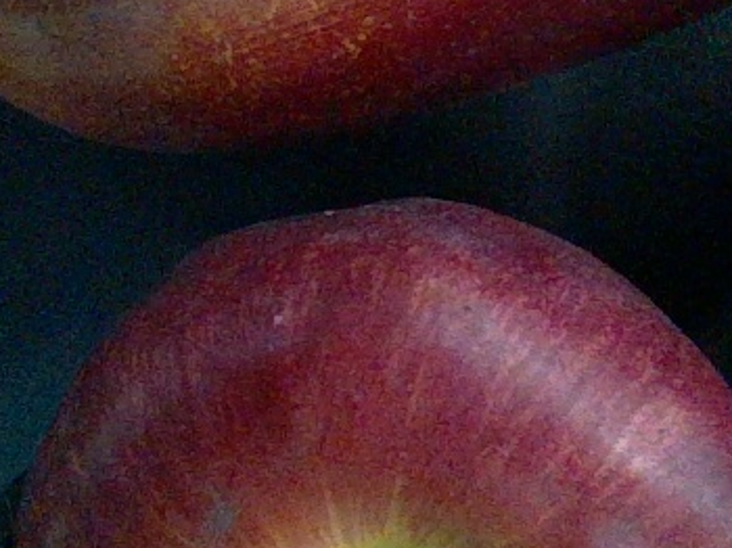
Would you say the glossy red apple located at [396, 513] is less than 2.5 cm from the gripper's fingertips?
no
